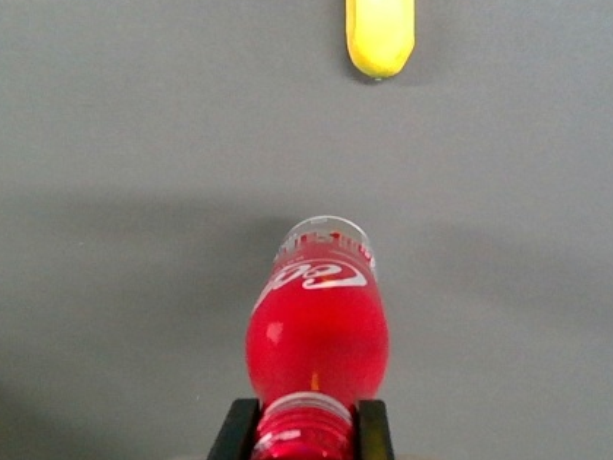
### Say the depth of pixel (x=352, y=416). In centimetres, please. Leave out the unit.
14.4

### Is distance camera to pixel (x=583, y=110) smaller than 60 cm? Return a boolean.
True

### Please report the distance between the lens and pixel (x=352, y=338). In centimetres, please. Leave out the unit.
18.0

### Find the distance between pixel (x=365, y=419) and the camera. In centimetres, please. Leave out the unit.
13.5

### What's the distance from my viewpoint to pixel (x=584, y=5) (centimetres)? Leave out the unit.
35.1

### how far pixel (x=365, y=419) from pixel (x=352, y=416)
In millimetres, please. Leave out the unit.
9

